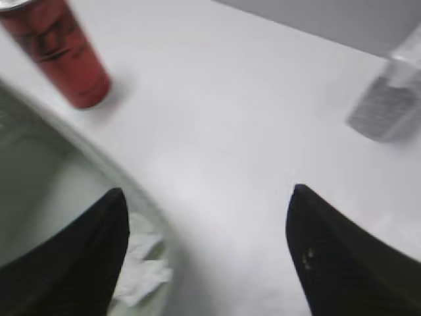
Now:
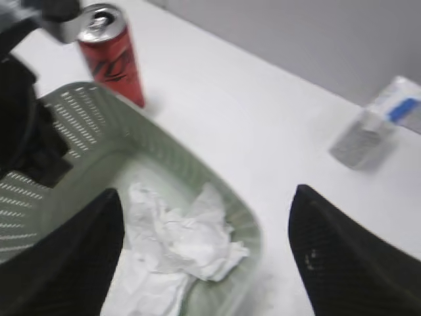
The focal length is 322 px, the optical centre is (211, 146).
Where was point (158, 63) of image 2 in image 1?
[133, 36]
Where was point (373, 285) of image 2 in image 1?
on the gripper
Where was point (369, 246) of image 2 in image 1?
on the gripper
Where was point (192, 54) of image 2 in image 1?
[172, 21]
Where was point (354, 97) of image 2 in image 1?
[376, 49]
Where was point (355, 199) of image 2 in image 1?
[384, 179]
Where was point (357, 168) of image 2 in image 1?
[384, 138]
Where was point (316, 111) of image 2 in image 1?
[327, 72]
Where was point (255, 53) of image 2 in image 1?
[248, 10]
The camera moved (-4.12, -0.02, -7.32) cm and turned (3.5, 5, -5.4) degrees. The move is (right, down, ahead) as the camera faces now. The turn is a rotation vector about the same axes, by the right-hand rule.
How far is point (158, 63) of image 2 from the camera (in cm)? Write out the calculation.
Same point in image 1: (133, 36)
Lens distortion: small
Without the rotation = (133, 36) rotated by (-3.5, -5, 5.4) degrees = (114, 47)
Parallax in x = 114 - 158 = -44 px
Pixels from centre = 114 - 211 = -97 px
Depth = (focal length · move right - pixels from centre · move ahead) / parallax = (322 · (-4.12) - (-97) · (-7.32)) / (-44) = (-1326.64 - 710.04) / (-44) = -2036.68 / (-44) = 46.3 cm
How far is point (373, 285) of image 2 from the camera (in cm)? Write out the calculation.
Same point in image 1: it moves with the camera, so can't triangulate
Depth by eye ≈ 6.7 cm
